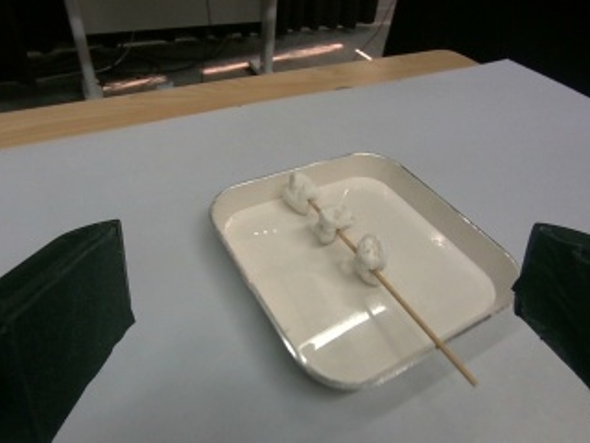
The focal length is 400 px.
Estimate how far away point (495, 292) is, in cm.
23.9
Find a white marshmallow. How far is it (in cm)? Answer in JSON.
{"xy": [301, 191], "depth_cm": 28.2}
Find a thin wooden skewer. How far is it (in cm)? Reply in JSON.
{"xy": [439, 344], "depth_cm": 19.4}
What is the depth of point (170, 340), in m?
0.201
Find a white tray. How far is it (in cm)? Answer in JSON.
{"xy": [353, 336], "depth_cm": 21.1}
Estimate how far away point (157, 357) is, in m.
0.194
